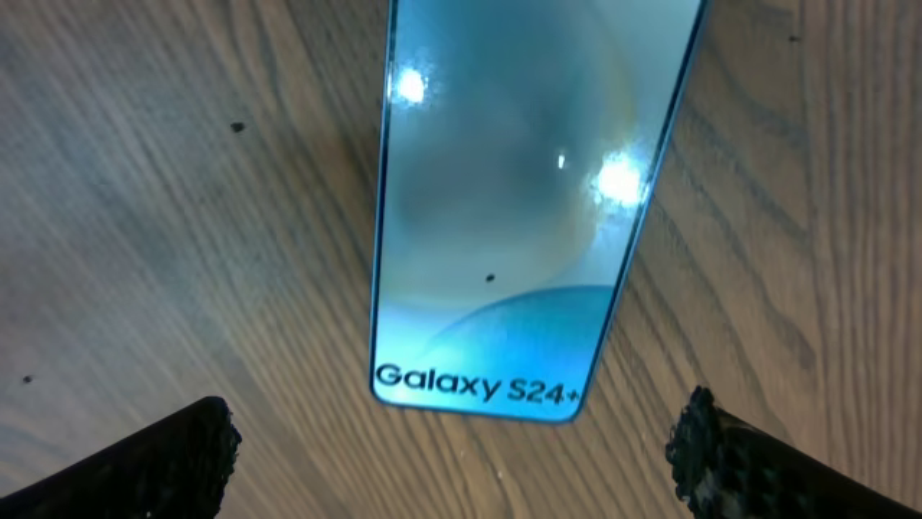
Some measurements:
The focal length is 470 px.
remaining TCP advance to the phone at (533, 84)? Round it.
0.06 m.
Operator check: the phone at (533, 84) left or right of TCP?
Right.
